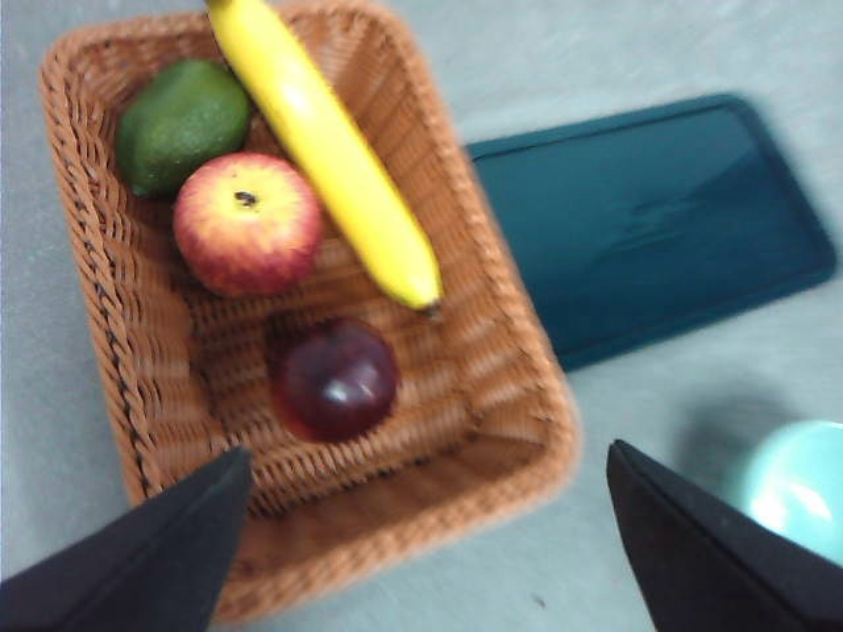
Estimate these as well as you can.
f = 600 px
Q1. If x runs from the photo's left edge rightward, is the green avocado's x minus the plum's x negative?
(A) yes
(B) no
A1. (A)

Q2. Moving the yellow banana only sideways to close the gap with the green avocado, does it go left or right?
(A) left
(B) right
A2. (A)

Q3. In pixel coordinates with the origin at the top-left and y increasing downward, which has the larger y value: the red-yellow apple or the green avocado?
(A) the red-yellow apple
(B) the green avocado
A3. (A)

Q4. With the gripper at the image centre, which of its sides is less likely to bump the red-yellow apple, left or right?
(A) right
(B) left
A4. (A)

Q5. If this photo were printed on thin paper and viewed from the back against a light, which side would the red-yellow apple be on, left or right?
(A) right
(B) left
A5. (A)

